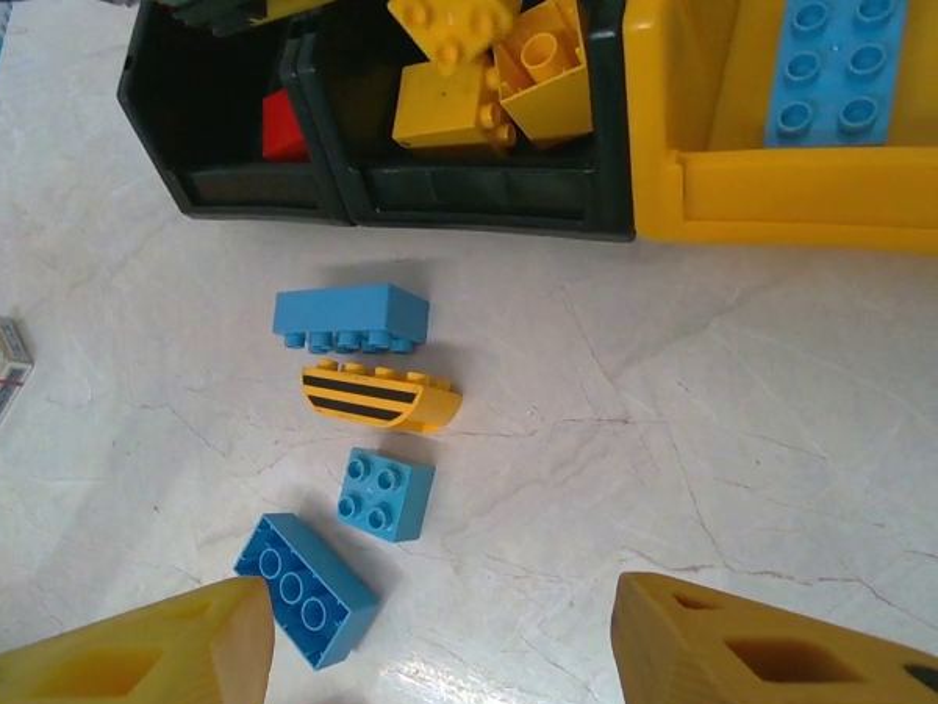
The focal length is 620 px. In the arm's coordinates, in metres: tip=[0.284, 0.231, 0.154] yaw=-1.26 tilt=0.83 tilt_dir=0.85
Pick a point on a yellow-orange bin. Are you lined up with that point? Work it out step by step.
Yellow-orange bin: pixel (710, 183)
Where the gripper would land if it went straight down: (641, 557)
Error right in the picture: about 0.039 m
Error up in the picture: about 0.107 m
Picture right, in the arm's axes = (cos(yaw), sin(yaw)) = (cos(-1.26), sin(-1.26)) = (0.306, -0.952)
Picture up, in the arm's axes = (-sin(yaw), cos(yaw)) = (0.952, 0.306)
Move = error right * picture right + error up * picture up = 0.039 * (0.306, -0.952) + 0.107 * (0.952, 0.306) = (0.114, -0.004) m
Target = tip + move = (0.284, 0.231) + (0.114, -0.004) = (0.398, 0.227) m
Distance to move = sqrt(0.114^2 + (-0.004)^2) = 0.114 m
Lined up (within 0.02 m)? 0.114 >= 0.02, so no
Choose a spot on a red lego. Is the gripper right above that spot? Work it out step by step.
Red lego: pixel (283, 133)
Where the gripper would land if it went straight down: (641, 557)
Error right in the picture: about -0.138 m
Error up in the picture: about 0.191 m
Picture right, in the arm's axes = (cos(yaw), sin(yaw)) = (cos(-1.26), sin(-1.26)) = (0.306, -0.952)
Picture up, in the arm's axes = (-sin(yaw), cos(yaw)) = (0.952, 0.306)
Move = error right * picture right + error up * picture up = -0.138 * (0.306, -0.952) + 0.191 * (0.952, 0.306) = (0.140, 0.190) m
Target = tip + move = (0.284, 0.231) + (0.140, 0.190) = (0.424, 0.421) m
Distance to move = sqrt(0.140^2 + 0.190^2) = 0.236 m
Lined up (within 0.02 m)? 0.236 >= 0.02, so no
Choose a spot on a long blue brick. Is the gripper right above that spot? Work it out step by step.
Long blue brick: pixel (369, 319)
Where the gripper would land if it went straight down: (641, 557)
Error right in the picture: about -0.092 m
Error up in the picture: about 0.093 m
Picture right, in the arm's axes = (cos(yaw), sin(yaw)) = (cos(-1.26), sin(-1.26)) = (0.306, -0.952)
Picture up, in the arm's axes = (-sin(yaw), cos(yaw)) = (0.952, 0.306)
Move = error right * picture right + error up * picture up = -0.092 * (0.306, -0.952) + 0.093 * (0.952, 0.306) = (0.060, 0.116) m
Target = tip + move = (0.284, 0.231) + (0.060, 0.116) = (0.344, 0.347) m
Distance to move = sqrt(0.060^2 + 0.116^2) = 0.131 m
Lined up (within 0.02 m)? 0.131 >= 0.02, so no
